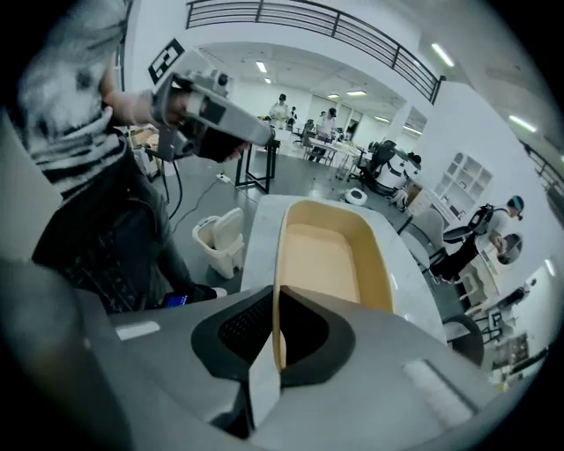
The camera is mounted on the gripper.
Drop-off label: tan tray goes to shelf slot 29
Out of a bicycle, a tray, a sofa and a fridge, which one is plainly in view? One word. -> Tray
In this picture, how far from the camera is the surface at (285, 198) in meters? Roughly is fine. Return JSON. -> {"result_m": 0.5}
Find the real distance, not the image one, between the surface at (285, 198) and the bin seen at (218, 243). Use meters. Roughly is fine. Return JSON. -> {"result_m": 0.4}
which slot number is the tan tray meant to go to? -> Slot 29
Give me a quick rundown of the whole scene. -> A fisheye view of a bright, white-walled workspace with a grey floor and an upper level behind a railing. A tan open tray sits on a pale table in front of the camera, and a person on the left holds a bulky grey device. More people, desks and chairs are spread around the back and right side.
how about the bin seen at (218, 243), is it farther than 0.35 m from the camera
Return JSON. -> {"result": true}
Tell me: the surface at (308, 178) or the surface at (245, 237), which is nearer the camera? Return JSON. -> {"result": "surface at (245, 237)"}
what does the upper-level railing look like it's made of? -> Dark painted metal
